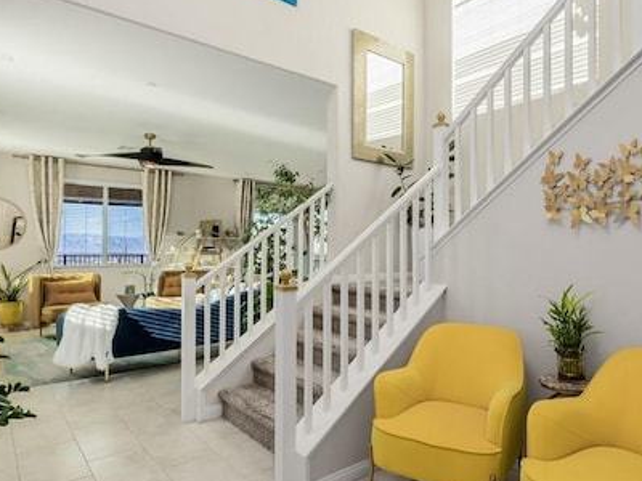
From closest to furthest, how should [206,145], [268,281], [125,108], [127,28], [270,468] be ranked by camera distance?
[270,468]
[127,28]
[268,281]
[125,108]
[206,145]

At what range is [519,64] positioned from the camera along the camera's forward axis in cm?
393

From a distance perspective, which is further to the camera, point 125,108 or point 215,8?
point 125,108

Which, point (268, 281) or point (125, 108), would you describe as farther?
point (125, 108)

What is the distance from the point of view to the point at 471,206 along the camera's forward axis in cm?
274

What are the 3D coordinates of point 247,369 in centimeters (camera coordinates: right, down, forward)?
(-54, 101, 366)

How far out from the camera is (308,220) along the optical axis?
4178mm

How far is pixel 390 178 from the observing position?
4.44m

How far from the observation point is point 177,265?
9.19m

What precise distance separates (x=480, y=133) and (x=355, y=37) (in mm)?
1478

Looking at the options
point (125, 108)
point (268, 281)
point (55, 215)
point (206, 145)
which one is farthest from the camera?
point (55, 215)

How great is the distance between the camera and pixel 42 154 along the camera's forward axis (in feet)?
26.8

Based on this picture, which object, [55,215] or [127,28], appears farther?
[55,215]

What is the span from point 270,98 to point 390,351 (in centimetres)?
297

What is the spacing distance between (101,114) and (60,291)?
10.9ft

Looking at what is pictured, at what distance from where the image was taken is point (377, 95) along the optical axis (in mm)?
4332

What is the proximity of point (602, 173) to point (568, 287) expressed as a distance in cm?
61

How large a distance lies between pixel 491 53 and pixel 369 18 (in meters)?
1.21

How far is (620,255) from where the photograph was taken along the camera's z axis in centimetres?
205

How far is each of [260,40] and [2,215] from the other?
247 inches

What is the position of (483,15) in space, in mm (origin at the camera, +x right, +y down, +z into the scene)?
(1588, -2176, 4216)

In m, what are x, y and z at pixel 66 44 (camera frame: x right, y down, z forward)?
(-1.83, -1.45, 3.69)

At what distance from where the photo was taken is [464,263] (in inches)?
109
